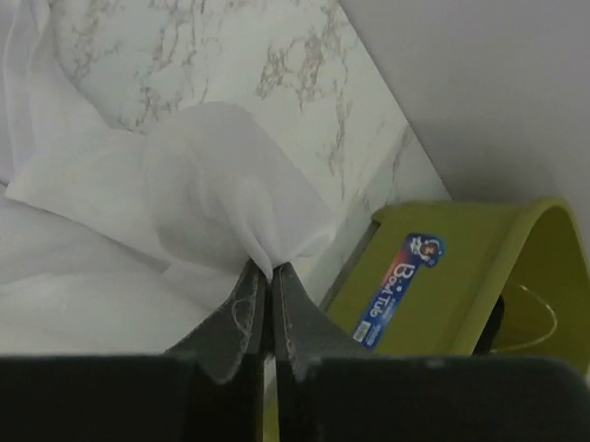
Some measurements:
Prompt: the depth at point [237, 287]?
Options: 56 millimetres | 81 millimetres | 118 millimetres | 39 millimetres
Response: 118 millimetres

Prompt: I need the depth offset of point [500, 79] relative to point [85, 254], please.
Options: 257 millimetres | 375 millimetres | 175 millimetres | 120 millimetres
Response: 175 millimetres

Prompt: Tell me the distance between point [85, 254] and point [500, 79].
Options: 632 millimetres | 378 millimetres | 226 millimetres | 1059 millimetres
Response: 378 millimetres

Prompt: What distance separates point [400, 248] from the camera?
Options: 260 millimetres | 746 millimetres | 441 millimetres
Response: 441 millimetres

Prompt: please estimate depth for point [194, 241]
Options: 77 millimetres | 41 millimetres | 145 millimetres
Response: 145 millimetres

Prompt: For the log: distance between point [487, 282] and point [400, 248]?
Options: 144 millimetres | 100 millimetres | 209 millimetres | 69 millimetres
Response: 100 millimetres

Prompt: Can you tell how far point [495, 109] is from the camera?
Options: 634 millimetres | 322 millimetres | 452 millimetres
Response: 452 millimetres

